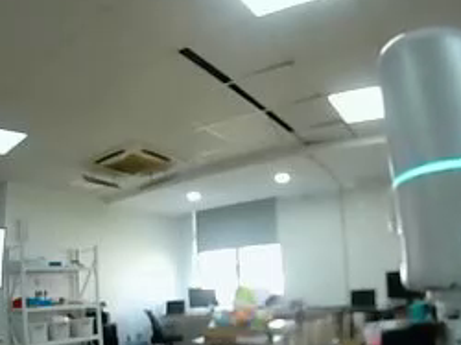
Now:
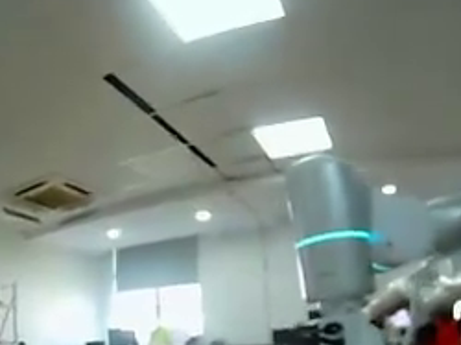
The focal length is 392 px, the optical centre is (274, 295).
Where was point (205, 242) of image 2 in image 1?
[284, 204]
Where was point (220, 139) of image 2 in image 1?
[297, 105]
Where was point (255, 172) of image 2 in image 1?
[332, 136]
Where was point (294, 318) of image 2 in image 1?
[372, 279]
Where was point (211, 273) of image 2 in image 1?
[290, 234]
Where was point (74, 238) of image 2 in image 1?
[154, 202]
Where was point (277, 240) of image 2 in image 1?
[356, 202]
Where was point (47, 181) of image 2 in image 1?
[125, 149]
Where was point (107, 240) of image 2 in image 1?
[187, 203]
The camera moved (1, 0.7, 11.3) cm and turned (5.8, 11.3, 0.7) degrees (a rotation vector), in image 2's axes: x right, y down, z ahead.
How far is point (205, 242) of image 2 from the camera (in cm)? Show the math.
Same point in image 1: (284, 204)
Lens distortion: small
With the camera's turn undone = (284, 204) rotated by (-5.8, -11.3, -0.7) degrees = (206, 244)
Parallax in y = 244 - 242 = 2 px, too small to triangulate
Depth by eye ≈ 548.1 cm
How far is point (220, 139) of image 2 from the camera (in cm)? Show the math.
Same point in image 1: (297, 105)
Lens distortion: too large to triangulate
Depth by eye ≈ 317.4 cm
